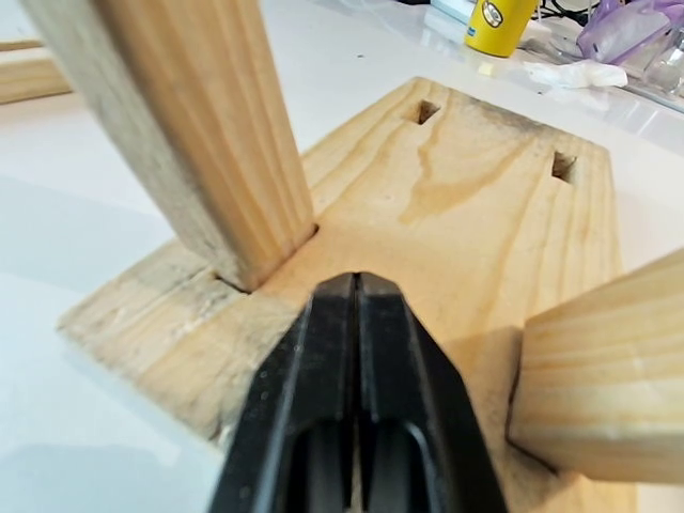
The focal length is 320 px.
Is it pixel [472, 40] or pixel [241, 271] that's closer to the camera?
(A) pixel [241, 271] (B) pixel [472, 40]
A
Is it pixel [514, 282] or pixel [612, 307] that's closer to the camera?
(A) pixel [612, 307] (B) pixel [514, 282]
A
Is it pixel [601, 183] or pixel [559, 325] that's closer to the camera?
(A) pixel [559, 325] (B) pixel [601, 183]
A
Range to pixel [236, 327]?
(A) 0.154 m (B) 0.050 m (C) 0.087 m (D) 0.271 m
C
